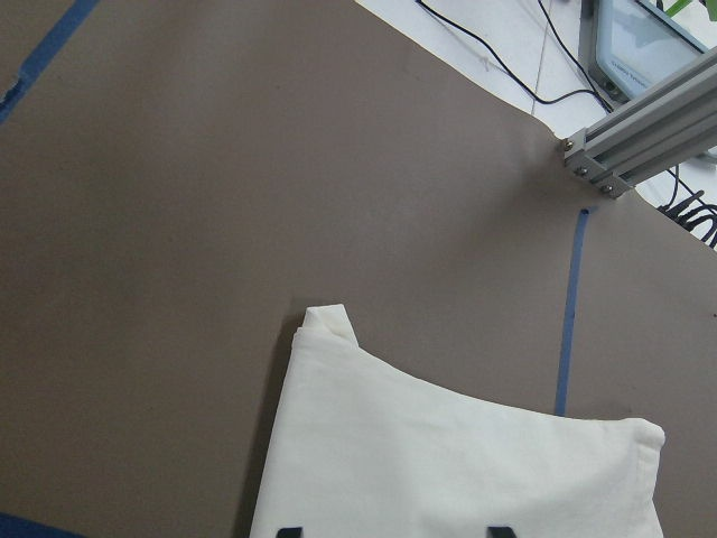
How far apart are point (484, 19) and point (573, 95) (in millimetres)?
158

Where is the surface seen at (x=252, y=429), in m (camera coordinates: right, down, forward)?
(-0.057, 0.084, 0.278)

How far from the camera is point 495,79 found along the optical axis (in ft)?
2.081

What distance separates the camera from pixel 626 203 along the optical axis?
0.495 metres

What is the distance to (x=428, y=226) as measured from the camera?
0.377m

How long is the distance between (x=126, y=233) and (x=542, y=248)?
0.310 m

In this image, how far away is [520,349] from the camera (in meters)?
0.382

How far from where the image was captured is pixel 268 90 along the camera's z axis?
1.144 feet

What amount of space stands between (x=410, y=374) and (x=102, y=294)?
0.607 feet

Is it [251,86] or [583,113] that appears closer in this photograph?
[251,86]

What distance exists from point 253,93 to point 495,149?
0.205 m

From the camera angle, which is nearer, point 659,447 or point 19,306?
point 19,306

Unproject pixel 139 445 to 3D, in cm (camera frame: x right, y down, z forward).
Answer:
(-10.6, 8.4, 25.2)

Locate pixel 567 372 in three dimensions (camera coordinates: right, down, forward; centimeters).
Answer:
(15.8, 7.6, 39.6)

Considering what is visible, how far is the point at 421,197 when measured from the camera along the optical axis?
1.251 ft

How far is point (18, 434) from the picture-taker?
0.232m

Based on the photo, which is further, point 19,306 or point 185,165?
point 185,165

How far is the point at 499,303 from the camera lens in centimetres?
38.5

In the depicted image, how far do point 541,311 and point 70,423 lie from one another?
0.321 meters

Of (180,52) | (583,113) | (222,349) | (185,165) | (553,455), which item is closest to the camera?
(222,349)

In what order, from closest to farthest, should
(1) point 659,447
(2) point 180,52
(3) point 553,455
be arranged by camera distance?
(2) point 180,52 → (3) point 553,455 → (1) point 659,447

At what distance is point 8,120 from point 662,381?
0.504 meters

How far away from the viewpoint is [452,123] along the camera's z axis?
1.376 ft
